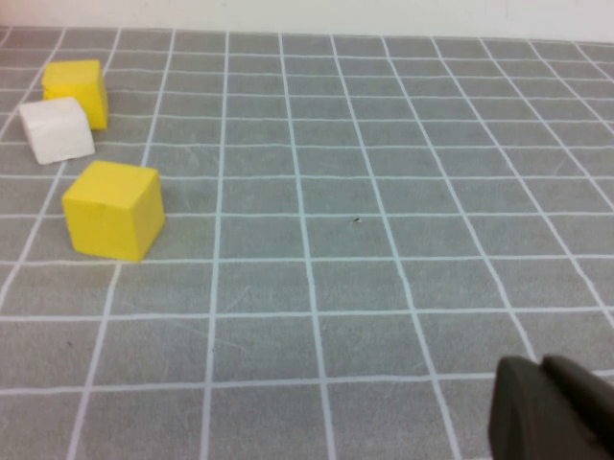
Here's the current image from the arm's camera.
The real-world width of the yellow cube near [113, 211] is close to 5.4cm.
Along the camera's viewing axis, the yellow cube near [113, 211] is 28.1cm out.
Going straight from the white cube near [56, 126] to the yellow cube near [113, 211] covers 11.3cm.
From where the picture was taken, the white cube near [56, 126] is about 35.9cm away.
